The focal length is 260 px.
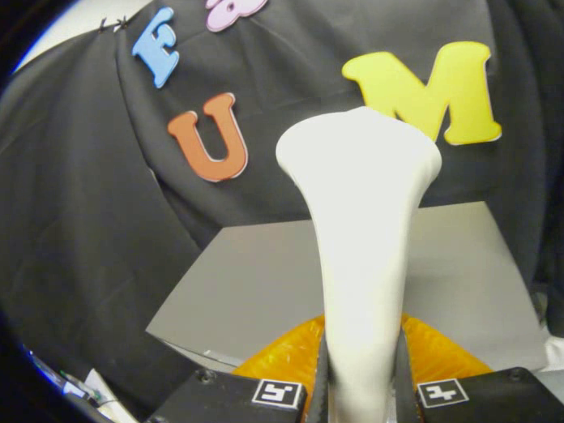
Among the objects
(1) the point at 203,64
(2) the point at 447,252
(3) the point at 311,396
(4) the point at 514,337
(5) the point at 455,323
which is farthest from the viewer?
(1) the point at 203,64

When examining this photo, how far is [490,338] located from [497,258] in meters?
0.126

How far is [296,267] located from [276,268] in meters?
0.032

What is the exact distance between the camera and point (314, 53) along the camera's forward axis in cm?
53.5

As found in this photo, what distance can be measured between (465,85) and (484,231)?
0.410 metres

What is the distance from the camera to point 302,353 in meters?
0.096

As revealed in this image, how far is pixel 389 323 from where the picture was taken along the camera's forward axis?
9.7cm

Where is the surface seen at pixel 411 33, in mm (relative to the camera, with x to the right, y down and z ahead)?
(248, -483, 411)

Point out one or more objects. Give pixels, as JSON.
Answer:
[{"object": "black cloth wall", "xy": [75, 224]}, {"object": "white garment steamer", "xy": [360, 240]}]

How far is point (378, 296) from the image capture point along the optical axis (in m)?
0.102

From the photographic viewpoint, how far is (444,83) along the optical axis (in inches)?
17.11

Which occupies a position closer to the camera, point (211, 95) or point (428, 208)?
point (428, 208)

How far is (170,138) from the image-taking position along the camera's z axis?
83.0 centimetres

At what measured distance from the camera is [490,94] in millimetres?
394

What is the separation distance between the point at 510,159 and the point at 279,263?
14.31 inches

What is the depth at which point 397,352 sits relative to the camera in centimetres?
8.8

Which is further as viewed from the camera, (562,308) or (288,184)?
(288,184)

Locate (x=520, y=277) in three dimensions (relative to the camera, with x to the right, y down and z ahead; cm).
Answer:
(25.5, 8.9, 18.9)
